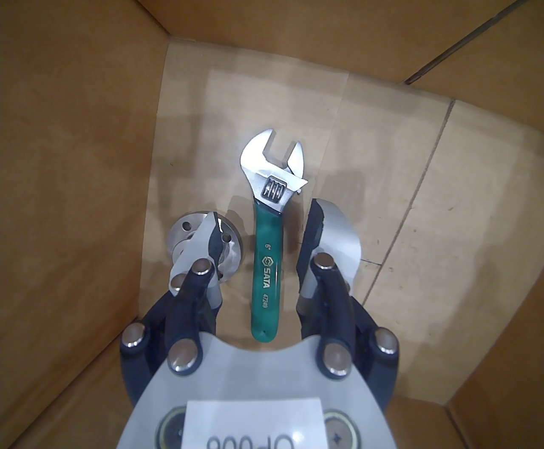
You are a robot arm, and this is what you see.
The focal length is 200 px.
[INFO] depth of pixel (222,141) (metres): 0.134
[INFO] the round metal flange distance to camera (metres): 0.147
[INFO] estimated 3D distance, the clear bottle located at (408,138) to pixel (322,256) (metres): Not in view
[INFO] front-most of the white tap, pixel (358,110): No white tap in view
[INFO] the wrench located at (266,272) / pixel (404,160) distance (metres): 0.112
